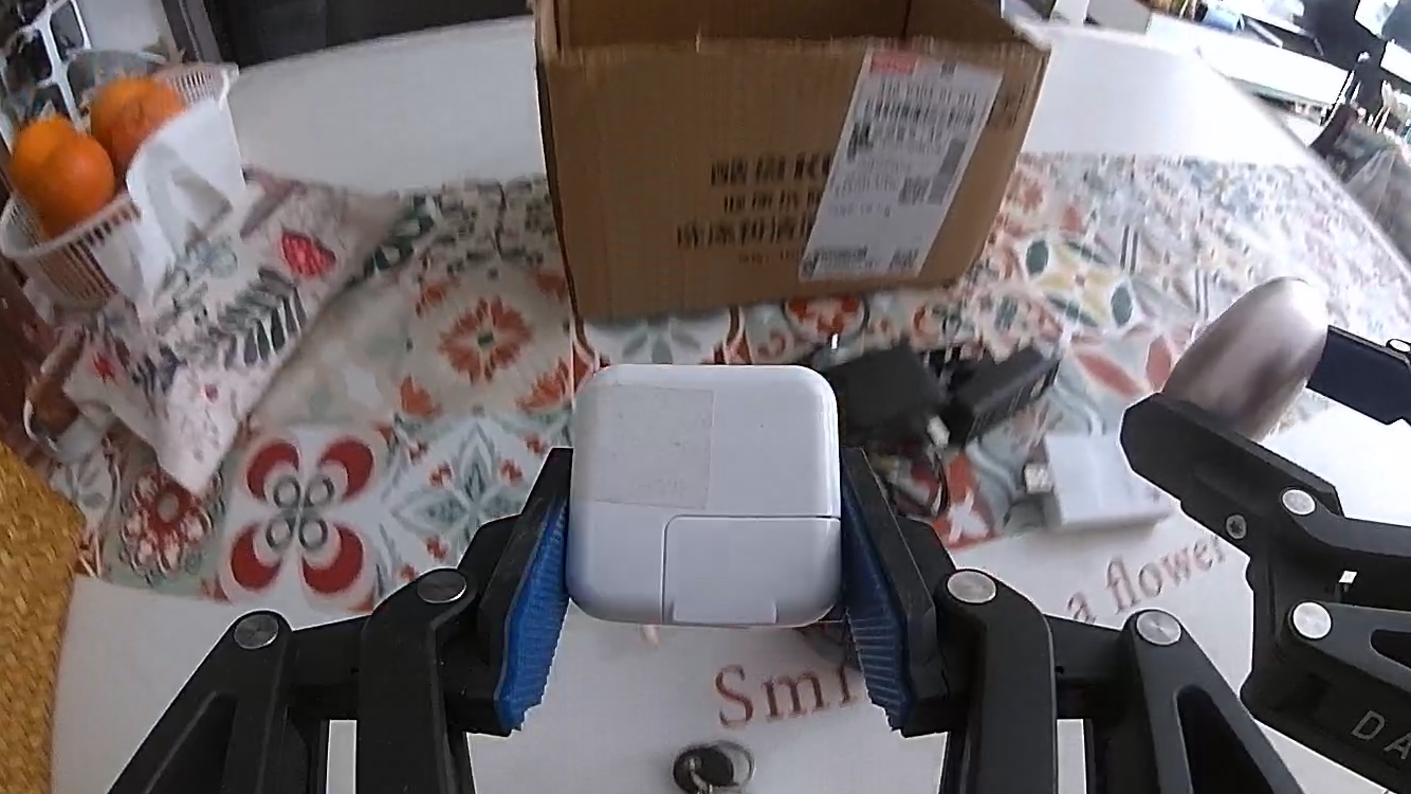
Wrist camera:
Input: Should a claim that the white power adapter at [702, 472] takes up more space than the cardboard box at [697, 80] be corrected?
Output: Yes.
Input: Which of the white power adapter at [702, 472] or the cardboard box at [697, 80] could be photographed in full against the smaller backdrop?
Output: The white power adapter.
